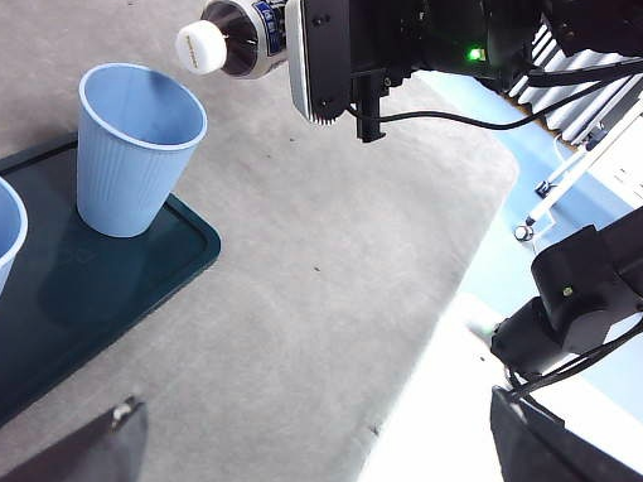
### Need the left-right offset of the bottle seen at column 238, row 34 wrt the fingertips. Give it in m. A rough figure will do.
With respect to the gripper tips, the lateral displacement of the bottle seen at column 238, row 34 is 0.05 m to the left.

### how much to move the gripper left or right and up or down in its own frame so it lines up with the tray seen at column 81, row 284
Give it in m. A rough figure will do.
In the gripper's frame, pointing the fingers straight at the tray seen at column 81, row 284 calls for a shift of 0.17 m to the left and 0.08 m down.

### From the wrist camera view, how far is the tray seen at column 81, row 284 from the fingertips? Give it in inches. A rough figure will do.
Right now, the tray seen at column 81, row 284 is 13 in from the gripper tips.

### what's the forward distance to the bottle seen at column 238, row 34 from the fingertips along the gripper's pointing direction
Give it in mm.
The axial distance from the jaws to the bottle seen at column 238, row 34 is 287 mm.

